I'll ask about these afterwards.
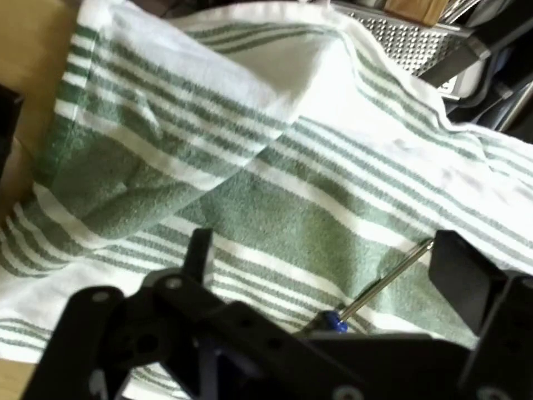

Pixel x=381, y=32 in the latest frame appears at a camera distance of 0.373m.
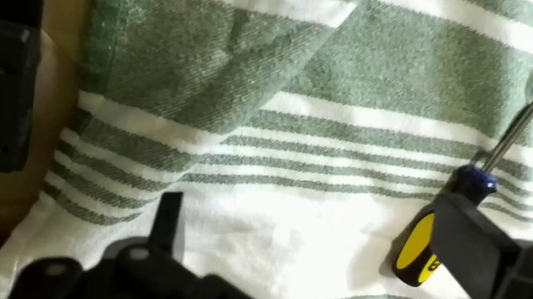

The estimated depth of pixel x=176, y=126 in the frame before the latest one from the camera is 0.247m.
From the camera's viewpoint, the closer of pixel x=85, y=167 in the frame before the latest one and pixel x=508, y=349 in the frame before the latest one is pixel x=508, y=349 in the frame before the latest one.
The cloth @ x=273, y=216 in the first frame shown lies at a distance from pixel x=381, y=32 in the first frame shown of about 0.202m.
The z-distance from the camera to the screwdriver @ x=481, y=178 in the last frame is 0.321m.
